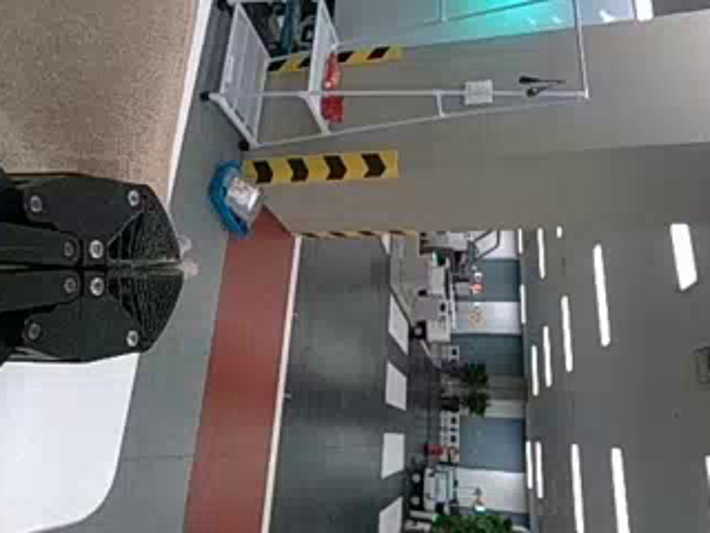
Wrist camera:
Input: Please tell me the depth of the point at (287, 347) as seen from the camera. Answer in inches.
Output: 120.0 inches.
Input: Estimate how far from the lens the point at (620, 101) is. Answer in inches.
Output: 80.6 inches.
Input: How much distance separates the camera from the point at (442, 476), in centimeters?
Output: 856.1 centimeters.
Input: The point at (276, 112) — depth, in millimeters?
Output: 2446 millimeters.
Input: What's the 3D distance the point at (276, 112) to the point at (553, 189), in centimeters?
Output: 142.2 centimeters.
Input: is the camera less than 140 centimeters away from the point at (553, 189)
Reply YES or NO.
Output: NO.
